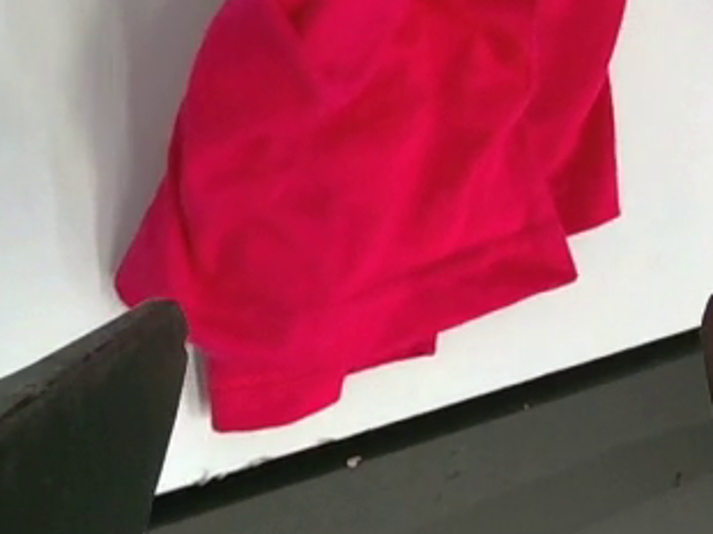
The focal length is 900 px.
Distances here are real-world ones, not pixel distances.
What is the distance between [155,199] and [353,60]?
64mm

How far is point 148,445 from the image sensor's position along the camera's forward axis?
0.138m

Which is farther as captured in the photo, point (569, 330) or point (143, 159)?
point (569, 330)

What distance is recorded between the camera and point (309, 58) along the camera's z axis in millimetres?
232

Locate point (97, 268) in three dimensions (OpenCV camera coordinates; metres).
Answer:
(-0.068, 0.000, 0.246)

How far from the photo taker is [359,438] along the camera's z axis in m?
0.305

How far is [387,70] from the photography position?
0.255 meters

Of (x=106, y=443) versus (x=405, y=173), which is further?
(x=405, y=173)

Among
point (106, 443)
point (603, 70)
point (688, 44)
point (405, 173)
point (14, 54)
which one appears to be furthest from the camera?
point (688, 44)

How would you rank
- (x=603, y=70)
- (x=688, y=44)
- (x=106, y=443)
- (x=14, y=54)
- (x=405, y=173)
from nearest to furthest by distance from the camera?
1. (x=106, y=443)
2. (x=14, y=54)
3. (x=405, y=173)
4. (x=603, y=70)
5. (x=688, y=44)

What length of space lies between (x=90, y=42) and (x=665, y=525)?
315 mm

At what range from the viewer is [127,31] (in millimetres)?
233

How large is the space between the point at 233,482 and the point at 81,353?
0.566ft

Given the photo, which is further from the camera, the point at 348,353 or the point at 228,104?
the point at 348,353

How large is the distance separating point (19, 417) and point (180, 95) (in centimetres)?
15.8

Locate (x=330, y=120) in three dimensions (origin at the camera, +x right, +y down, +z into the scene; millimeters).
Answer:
(-7, -39, 242)

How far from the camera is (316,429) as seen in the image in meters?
0.295

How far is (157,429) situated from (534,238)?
0.186 m

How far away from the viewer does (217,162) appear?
0.231 metres

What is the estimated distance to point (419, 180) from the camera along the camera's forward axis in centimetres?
26.9

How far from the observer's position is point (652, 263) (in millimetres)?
356

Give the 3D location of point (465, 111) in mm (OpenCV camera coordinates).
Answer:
(34, -48, 272)

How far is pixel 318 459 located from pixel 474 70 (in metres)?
0.134
